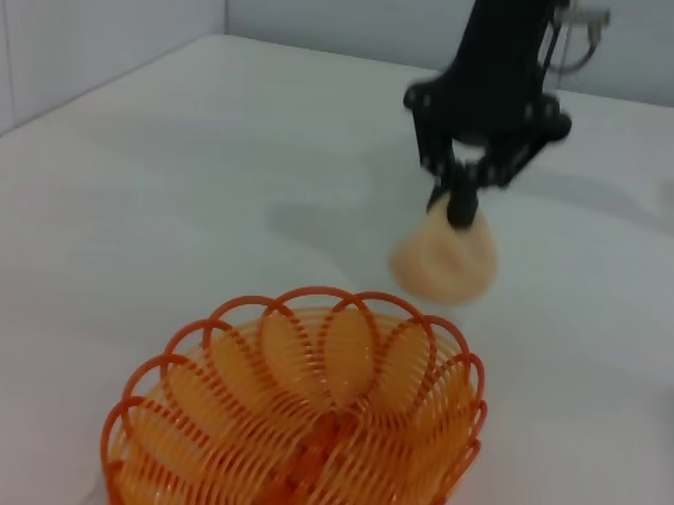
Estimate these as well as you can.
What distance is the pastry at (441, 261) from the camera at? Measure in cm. 48.3
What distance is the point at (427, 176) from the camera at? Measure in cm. 67.8
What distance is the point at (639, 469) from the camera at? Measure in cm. 40.8
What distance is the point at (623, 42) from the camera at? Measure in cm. 89.3
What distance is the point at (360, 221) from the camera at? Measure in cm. 60.0
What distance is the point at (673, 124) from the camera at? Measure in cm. 85.7
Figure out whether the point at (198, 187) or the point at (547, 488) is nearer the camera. point at (547, 488)
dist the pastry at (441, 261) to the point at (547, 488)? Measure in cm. 14.3
